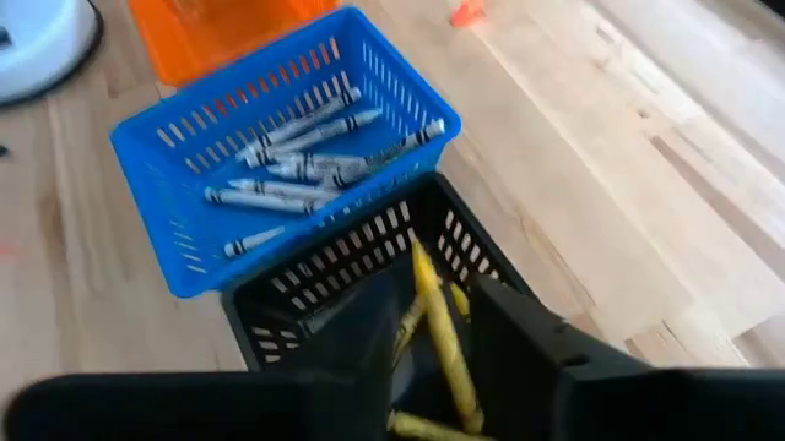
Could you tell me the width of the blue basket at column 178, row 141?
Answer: 6.0 inches
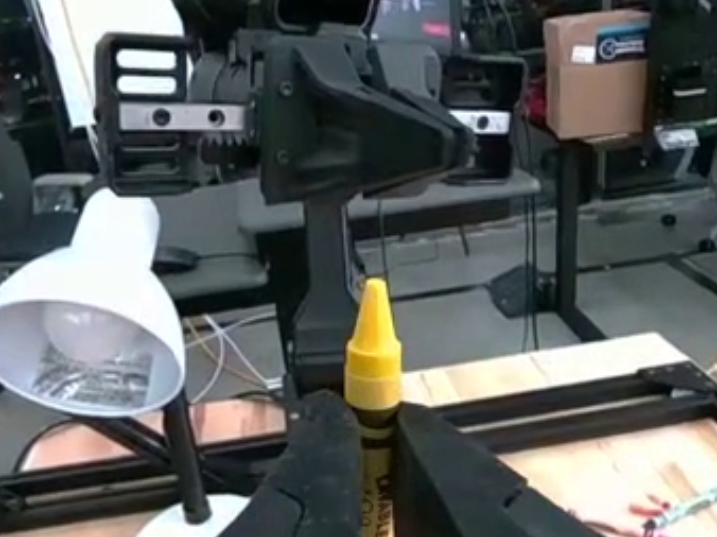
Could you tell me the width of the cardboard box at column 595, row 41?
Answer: 11.5 inches
